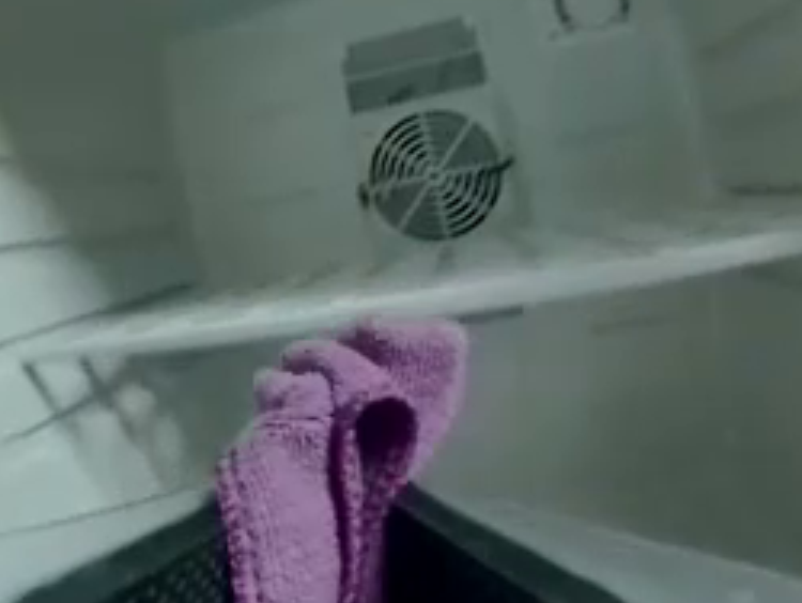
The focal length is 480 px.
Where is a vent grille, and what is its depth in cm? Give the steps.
Location: (434, 171)
Opposite edges: (370, 158), (497, 192)
Size in the image = √((497 - 370)² + (192 - 158)²) = 131 px
Actual size ≈ 8.1 cm
Depth = focal length · actual size / size in the image = 480 · 8.1 / 131 = 29.7 cm
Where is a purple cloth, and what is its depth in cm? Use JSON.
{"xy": [354, 412], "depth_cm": 8.9}
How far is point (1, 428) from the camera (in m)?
0.170
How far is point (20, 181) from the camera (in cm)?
20.4
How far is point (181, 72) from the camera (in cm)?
33.1
